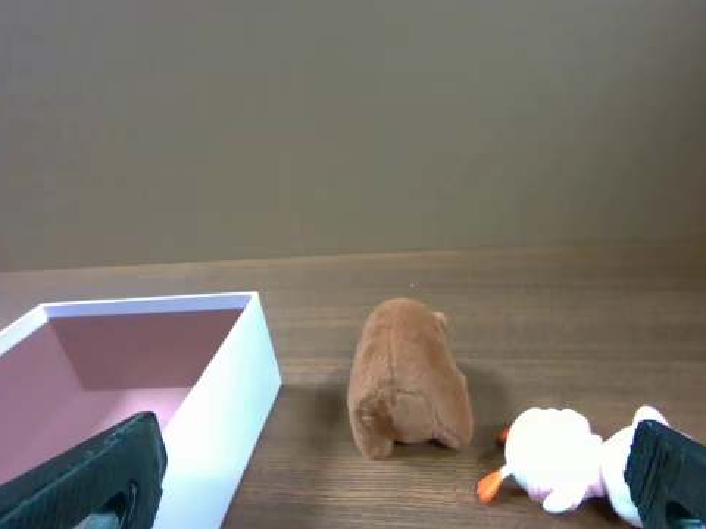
Suppose the robot picks up the brown plush toy at (406, 396), then the pink-and-white duck toy at (564, 465). Which way does its hand move between the picks, right or left?
A) right B) left
=> A)
If the arm must stay on the far side of the brown plush toy at (406, 396) from the pink-and-white duck toy at (564, 465), which side of the brown plush toy at (406, 396) should it be on, right or left?
A) right B) left
=> B)
